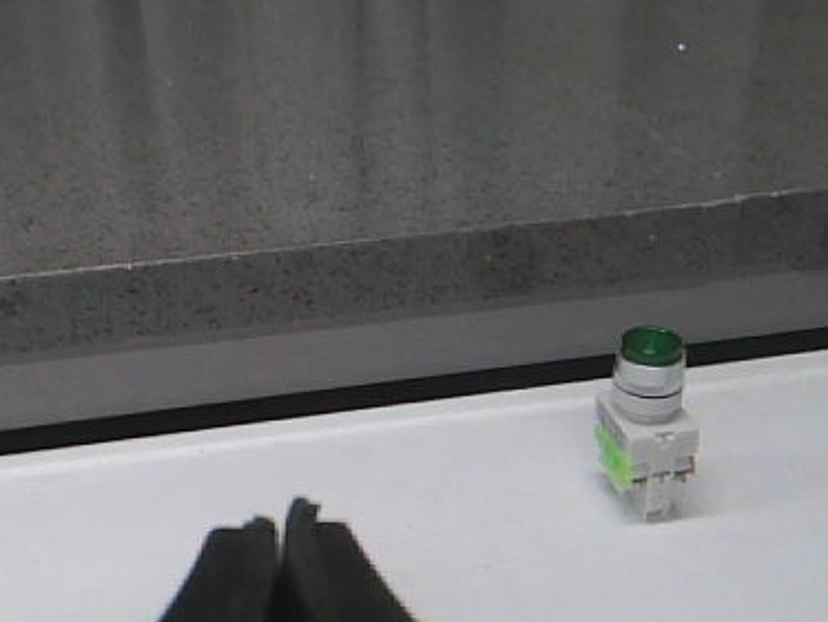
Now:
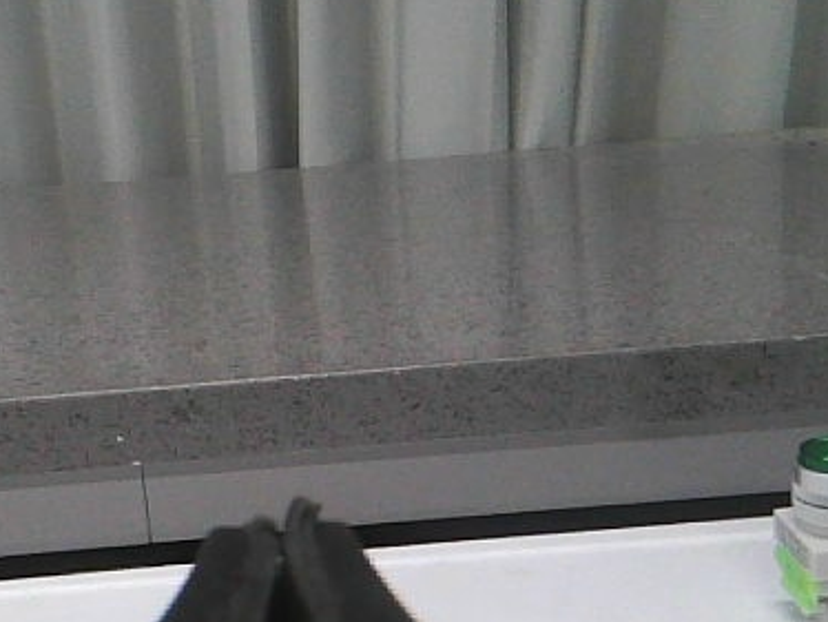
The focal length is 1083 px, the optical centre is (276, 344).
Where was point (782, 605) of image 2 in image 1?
[598, 477]
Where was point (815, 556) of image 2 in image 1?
[631, 442]
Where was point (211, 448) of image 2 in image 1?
[42, 339]
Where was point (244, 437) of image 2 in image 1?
[76, 327]
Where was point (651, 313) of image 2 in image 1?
[490, 182]
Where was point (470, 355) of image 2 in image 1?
[309, 236]
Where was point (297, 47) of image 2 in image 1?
out of view
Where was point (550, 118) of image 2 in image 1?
out of view
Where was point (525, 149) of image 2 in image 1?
out of view
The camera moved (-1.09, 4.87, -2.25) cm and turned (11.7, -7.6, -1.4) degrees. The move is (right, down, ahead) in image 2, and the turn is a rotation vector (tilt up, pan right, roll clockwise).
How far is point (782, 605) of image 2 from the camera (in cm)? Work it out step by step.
Same point in image 1: (598, 477)
Lens distortion: small
Corrected for the turn = (598, 477) rotated by (-11.7, 7.6, 1.4) degrees = (777, 735)
Parallax in y = 735 - 605 = 130 px
Pixels from centre = 735 - 344 = 391 px
Depth = (focal length * move down - pixels from centre * move ahead) / parallax = (1083 * 4.87 - 391 * (-2.25)) / 130 = (5274.21 - (-879.75)) / 130 = 6153.96 / 130 = 47.3 cm
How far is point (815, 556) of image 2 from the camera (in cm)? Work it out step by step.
Same point in image 1: (631, 442)
Lens distortion: small
Corrected for the turn = (631, 442) rotated by (-11.7, 7.6, 1.4) degrees = (813, 697)
Parallax in y = 697 - 556 = 141 px
Pixels from centre = 697 - 344 = 353 px
Depth = (focal length * move down - pixels from centre * move ahead) / parallax = (1083 * 4.87 - 353 * (-2.25)) / 141 = (5274.21 - (-794.25)) / 141 = 6068.46 / 141 = 43.0 cm
